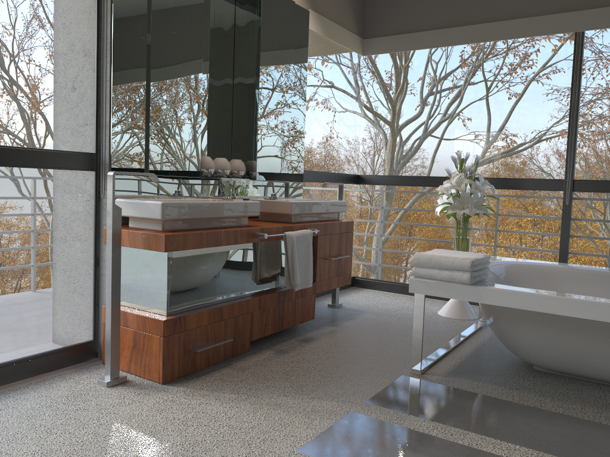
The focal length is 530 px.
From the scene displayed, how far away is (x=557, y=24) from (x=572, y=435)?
3.14m

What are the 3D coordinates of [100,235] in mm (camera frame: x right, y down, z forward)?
(-1069, 63, 2759)

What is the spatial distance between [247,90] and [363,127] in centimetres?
412

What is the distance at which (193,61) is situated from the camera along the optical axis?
10.2 ft

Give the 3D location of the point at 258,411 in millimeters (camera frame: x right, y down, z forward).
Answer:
(-194, 793, 2224)

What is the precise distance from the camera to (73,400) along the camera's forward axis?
2.27 metres

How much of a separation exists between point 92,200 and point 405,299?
3.91 meters

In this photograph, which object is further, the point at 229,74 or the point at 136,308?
the point at 229,74

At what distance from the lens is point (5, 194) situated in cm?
411

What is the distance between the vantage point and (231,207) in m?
2.88

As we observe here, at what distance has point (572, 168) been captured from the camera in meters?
4.01

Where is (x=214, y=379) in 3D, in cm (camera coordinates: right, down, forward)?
(-44, 76, 256)

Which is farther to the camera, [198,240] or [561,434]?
[198,240]

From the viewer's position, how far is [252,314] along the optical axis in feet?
9.87

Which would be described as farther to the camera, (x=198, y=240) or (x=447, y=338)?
(x=447, y=338)

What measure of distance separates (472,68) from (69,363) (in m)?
17.2

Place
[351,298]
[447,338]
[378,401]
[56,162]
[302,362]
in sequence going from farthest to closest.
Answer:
[351,298]
[447,338]
[302,362]
[56,162]
[378,401]

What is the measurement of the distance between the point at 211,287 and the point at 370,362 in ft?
3.17

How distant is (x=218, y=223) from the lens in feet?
9.44

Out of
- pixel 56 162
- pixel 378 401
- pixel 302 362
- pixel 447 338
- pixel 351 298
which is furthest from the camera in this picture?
pixel 351 298

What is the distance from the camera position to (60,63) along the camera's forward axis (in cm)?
657

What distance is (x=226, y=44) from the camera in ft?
12.0

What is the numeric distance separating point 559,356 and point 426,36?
9.79 ft
